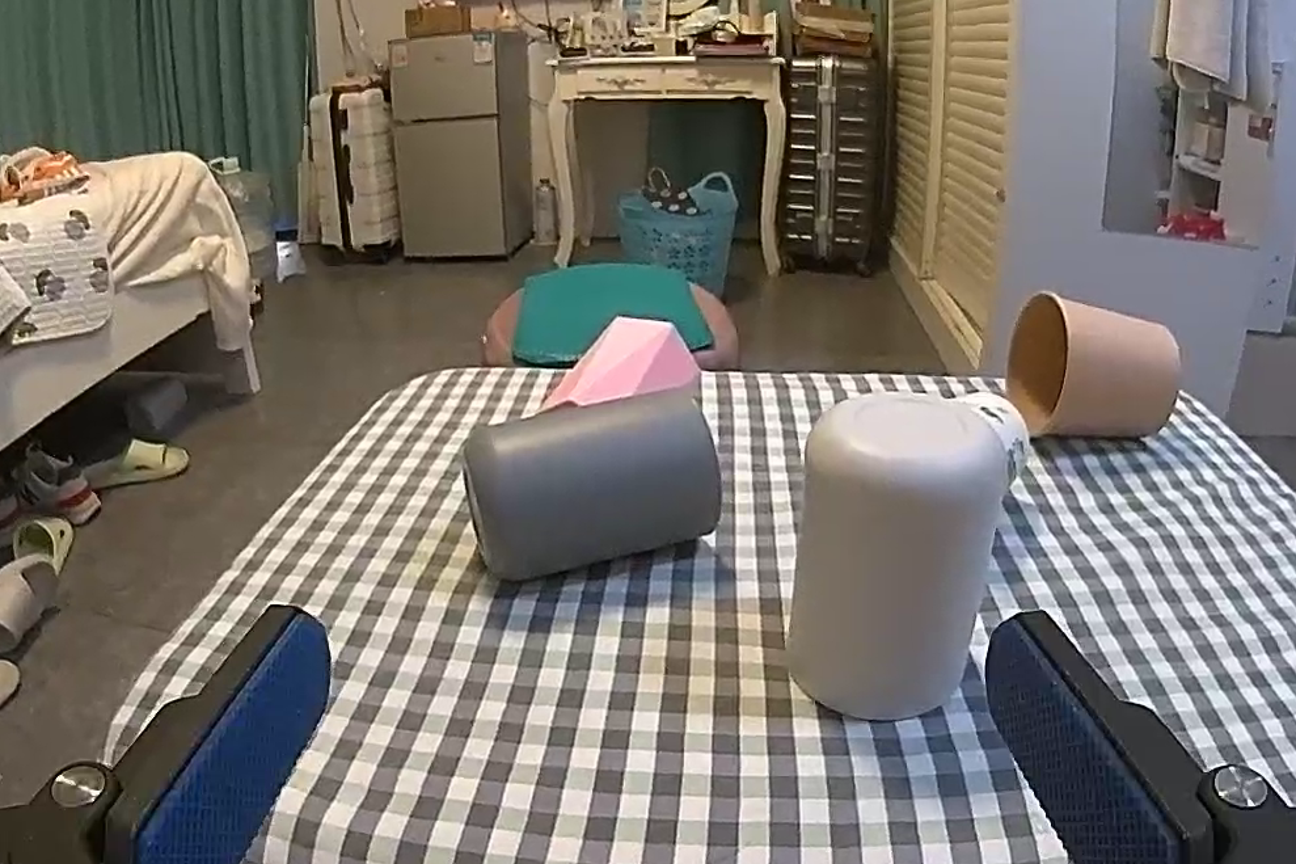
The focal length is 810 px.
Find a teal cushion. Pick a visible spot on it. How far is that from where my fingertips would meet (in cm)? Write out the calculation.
Where the fingertips would meet: pixel (654, 598), depth ≈ 13.1 cm
Teal cushion: pixel (564, 308), depth ≈ 83.3 cm
Ahead = object depth - fingertip depth = 83.3 - 13.1 = 70.2 cm
Right of the fingertips ≈ -9.5 cm
Down from the fingertips ≈ -11.7 cm
Straight-line distance = sqrt(ahead^2 + right^2 + down^2) = sqrt(70.2^2 + (-9.5)^2 + (-11.7)^2) = 71.8 cm
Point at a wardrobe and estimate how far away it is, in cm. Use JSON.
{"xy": [1014, 59], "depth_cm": 125.3}
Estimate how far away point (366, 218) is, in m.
2.757
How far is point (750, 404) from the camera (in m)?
0.506
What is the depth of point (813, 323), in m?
2.179
